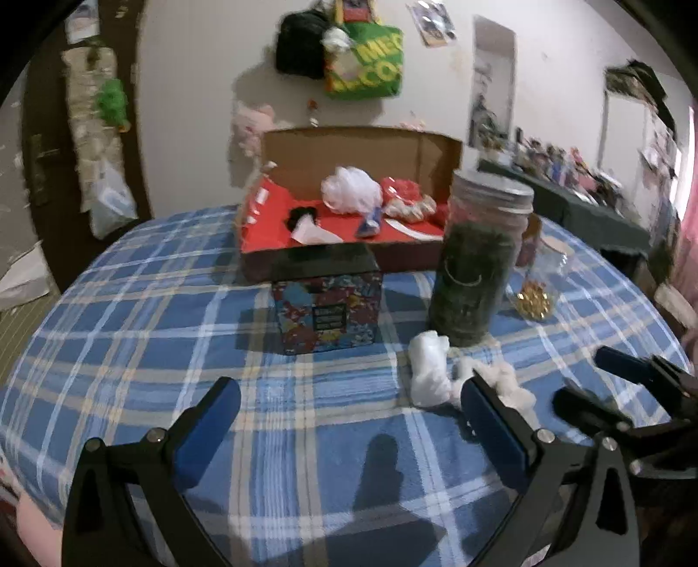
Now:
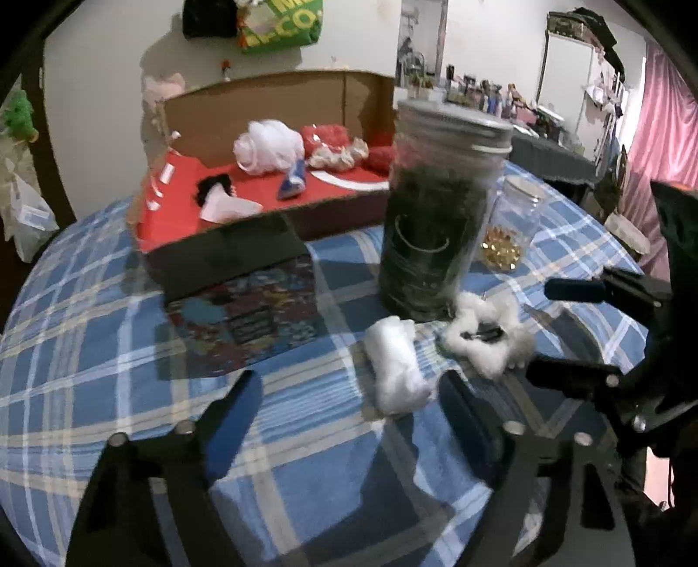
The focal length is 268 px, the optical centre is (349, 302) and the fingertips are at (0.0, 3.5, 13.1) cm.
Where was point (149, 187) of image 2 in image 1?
[248, 204]
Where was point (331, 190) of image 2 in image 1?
[400, 236]
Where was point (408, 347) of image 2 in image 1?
[440, 354]
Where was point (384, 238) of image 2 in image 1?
[436, 277]
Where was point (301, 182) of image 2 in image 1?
[376, 226]
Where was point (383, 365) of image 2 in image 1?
[419, 364]
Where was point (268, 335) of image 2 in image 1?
[338, 329]
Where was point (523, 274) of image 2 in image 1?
[552, 324]
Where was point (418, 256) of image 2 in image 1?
[458, 289]
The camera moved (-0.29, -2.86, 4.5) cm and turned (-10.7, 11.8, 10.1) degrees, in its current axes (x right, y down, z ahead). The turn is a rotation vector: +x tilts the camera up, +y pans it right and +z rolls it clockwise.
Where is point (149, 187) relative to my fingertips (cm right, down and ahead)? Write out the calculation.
In image 1: (248, 204)
Lens distortion: too large to triangulate
Estimated depth ≈ 18.8 cm
Right of the camera ≈ -19.3 cm
Down from the camera ≈ -11.1 cm
From the fingertips = (right, down, depth) − fingertips = (-19.3, -11.1, 18.8) − (0.0, 3.5, 13.1) = (-19.3, -14.6, 5.7) cm
Between the fingers? no
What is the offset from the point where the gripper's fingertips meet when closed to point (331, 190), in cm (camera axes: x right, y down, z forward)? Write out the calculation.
In image 1: (400, 236)
Lens distortion: too large to triangulate
Estimated depth ≈ 28.0 cm
Right of the camera ≈ -2.0 cm
Down from the camera ≈ -12.5 cm
From the fingertips = (right, down, depth) − fingertips = (-2.0, -12.5, 28.0) − (0.0, 3.5, 13.1) = (-2.0, -16.0, 14.9) cm
Between the fingers? no
